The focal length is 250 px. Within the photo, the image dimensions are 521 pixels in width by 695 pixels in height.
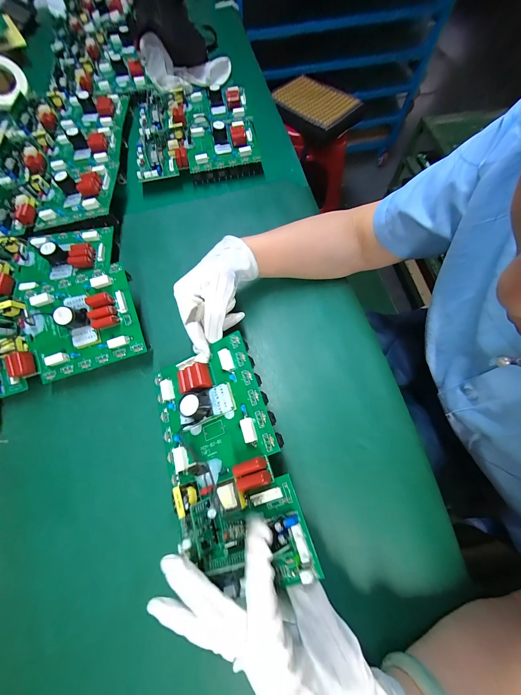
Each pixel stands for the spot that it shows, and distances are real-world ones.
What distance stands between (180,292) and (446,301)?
0.306 metres

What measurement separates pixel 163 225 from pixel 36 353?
0.922ft

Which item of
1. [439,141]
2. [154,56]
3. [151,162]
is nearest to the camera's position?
[151,162]

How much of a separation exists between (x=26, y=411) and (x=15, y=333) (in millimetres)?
103

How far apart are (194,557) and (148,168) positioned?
0.575 metres

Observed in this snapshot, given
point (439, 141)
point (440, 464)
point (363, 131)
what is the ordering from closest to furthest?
point (440, 464) < point (439, 141) < point (363, 131)

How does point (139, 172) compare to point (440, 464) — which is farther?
point (139, 172)

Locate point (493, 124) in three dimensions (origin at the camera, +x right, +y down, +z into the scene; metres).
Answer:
(0.208, -0.199, 0.221)

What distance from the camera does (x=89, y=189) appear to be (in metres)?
0.392

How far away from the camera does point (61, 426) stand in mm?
323

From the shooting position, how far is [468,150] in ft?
0.767

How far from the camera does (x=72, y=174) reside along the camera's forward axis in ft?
1.476

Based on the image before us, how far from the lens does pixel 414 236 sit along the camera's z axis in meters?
0.290

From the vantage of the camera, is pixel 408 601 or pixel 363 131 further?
pixel 363 131

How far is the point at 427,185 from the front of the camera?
262mm

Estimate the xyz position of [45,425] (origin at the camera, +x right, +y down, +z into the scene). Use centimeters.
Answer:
(-27.9, 10.1, 32.2)

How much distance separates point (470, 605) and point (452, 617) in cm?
2.5

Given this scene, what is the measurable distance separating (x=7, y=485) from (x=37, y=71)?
1081mm

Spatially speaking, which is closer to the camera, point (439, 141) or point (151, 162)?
point (151, 162)

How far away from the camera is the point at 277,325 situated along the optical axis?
354 millimetres

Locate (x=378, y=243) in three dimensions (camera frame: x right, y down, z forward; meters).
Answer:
(0.157, -0.139, 0.330)

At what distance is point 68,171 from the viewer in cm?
44.9

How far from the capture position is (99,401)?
0.332 meters
